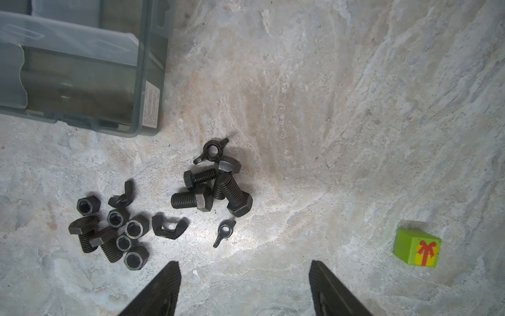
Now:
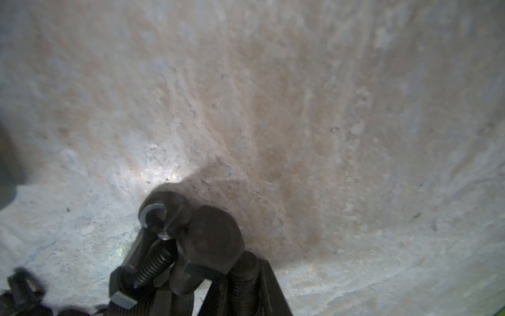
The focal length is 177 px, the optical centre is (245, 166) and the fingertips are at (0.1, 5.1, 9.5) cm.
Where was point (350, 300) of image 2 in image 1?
[299, 219]
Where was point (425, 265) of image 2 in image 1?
[332, 192]
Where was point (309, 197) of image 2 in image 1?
[268, 145]
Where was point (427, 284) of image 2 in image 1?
[339, 208]
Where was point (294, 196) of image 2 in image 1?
[262, 144]
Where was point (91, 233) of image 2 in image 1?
[174, 159]
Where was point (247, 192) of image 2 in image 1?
[243, 141]
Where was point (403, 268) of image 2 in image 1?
[322, 193]
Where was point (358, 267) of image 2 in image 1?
[298, 190]
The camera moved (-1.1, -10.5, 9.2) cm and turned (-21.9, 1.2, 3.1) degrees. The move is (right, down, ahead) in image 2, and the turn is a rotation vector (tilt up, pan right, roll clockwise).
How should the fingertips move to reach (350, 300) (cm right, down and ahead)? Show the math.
Match in image 1: (299, 219)
Lens distortion: small
Without the rotation = (299, 219) rotated by (21.9, -1.2, -3.1) degrees = (294, 147)
Shift in y = 147 - 300 = -153 px
Pixels from centre = 147 - 166 = -19 px
Depth = (focal length * move down - pixels from centre * move ahead) / shift = (177 * (-10.5) - (-19) * 9.2) / (-153) = (-1858.5 - (-174.8)) / (-153) = -1683.7 / (-153) = 11.0 cm
Right of the camera ~ 6.6 cm
Down from the camera ~ 7.8 cm
Offset = (right, down, depth) - fingertips = (6.6, 7.8, 11.0) - (0.1, 5.1, 9.5) = (6.5, 2.7, 1.5) cm
If I closed now, would that point be between the fingertips? no
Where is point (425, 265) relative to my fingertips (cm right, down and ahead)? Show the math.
Match in image 1: (332, 192)
Lens distortion: small
Without the rotation = (332, 192) rotated by (21.9, -1.2, -3.1) degrees = (329, 119)
Shift in y = 119 - 265 = -146 px
Pixels from centre = 119 - 166 = -47 px
Depth = (focal length * move down - pixels from centre * move ahead) / shift = (177 * (-10.5) - (-47) * 9.2) / (-146) = (-1858.5 - (-432.4)) / (-146) = -1426.1 / (-146) = 9.8 cm
Right of the camera ~ 10.0 cm
Down from the camera ~ 5.1 cm
Offset = (right, down, depth) - fingertips = (10.0, 5.1, 9.8) - (0.1, 5.1, 9.5) = (9.9, 0.0, 0.3) cm
If I closed now, would that point be between the fingertips? no
